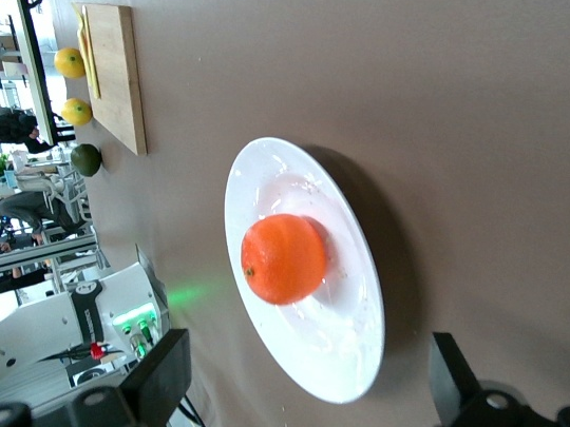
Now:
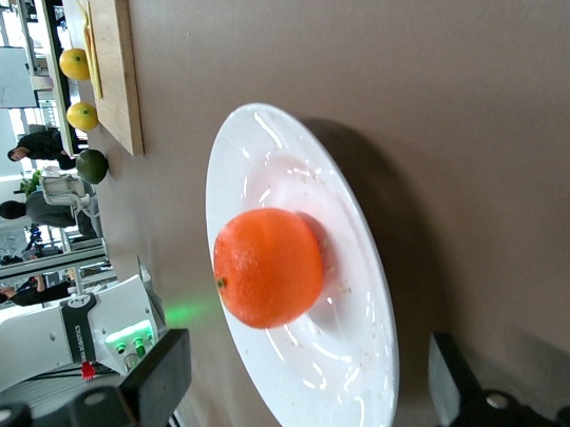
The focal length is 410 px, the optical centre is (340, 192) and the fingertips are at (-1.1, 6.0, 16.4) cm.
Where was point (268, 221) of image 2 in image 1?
[285, 226]
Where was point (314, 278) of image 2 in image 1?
[319, 267]
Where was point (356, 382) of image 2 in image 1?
[351, 343]
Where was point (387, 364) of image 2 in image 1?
[376, 328]
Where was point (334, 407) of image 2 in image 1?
[334, 362]
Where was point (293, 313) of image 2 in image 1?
[305, 293]
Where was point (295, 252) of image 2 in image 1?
[305, 248]
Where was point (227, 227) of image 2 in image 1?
[252, 230]
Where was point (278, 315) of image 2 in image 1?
[293, 295]
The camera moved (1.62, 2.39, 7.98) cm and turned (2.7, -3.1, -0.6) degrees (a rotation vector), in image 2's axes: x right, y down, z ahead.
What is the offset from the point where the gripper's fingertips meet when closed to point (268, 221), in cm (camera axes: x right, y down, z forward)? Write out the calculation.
Same point in image 1: (285, 226)
Lens distortion: small
Corrected for the turn = (285, 226) rotated by (-2.7, 3.1, 0.6) degrees = (307, 245)
Parallax in x = 307 - 268 = 39 px
Pixels from centre = 307 - 340 = -33 px
Depth = (focal length × move right - pixels from centre × move ahead) / parallax = (410 × 1.62 - (-33) × 7.98) / 39 = (664.2 - (-263.34)) / 39 = 927.54 / 39 = 23.8 cm
Right of the camera = (x - centre x) × depth / focal length = (268 - 340) × 23.8 / 410 = -4.2 cm
Down from the camera = (y - centre y) × depth / focal length = (221 - 192) × 23.8 / 410 = 1.7 cm
From the fingertips = (right, down, depth) - fingertips = (-4.2, 1.7, 23.8) - (-1.1, 6.0, 16.4) = (-3.1, -4.3, 7.4) cm
Between the fingers? no
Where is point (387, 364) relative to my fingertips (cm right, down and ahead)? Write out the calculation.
Same point in image 1: (376, 328)
Lens distortion: small, but the point shifts too little to triangulate reliably
Estimated depth ≈ 17.8 cm
Right of the camera = (x - centre x) × depth / focal length = (387 - 340) × 17.8 / 410 = 2.0 cm
Down from the camera = (y - centre y) × depth / focal length = (364 - 192) × 17.8 / 410 = 7.5 cm
From the fingertips = (right, down, depth) - fingertips = (2.0, 7.5, 17.8) - (-1.1, 6.0, 16.4) = (3.1, 1.5, 1.4) cm
Between the fingers? maybe
